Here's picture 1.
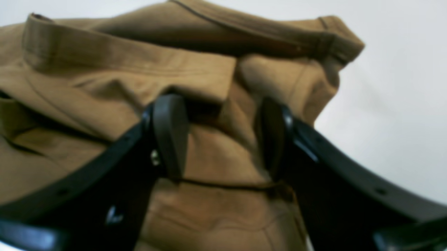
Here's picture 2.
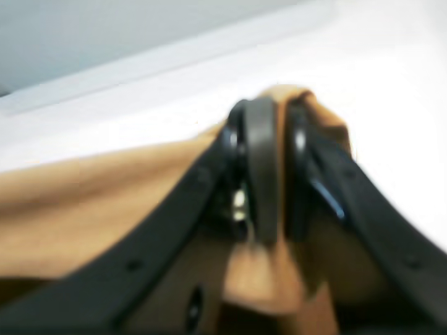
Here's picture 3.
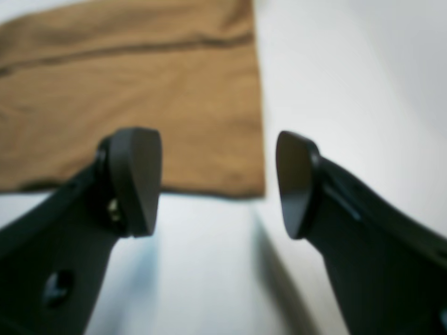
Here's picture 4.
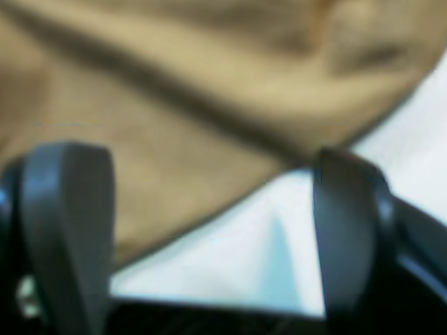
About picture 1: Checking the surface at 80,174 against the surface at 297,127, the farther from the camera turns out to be the surface at 297,127.
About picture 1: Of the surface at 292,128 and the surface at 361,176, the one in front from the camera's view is the surface at 361,176.
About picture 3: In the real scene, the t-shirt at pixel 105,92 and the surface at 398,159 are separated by 235 mm, point to point.
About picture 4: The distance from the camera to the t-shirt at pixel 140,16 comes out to 161 mm.
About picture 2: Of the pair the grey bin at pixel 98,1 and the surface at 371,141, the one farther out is the grey bin at pixel 98,1.
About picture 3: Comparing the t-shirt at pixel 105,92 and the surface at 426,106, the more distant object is the t-shirt at pixel 105,92.
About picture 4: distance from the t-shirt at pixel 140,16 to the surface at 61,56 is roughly 30 mm
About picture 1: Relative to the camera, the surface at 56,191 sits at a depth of 52 mm.
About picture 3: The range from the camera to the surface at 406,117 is 173 mm.
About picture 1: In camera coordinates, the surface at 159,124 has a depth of 80 mm.
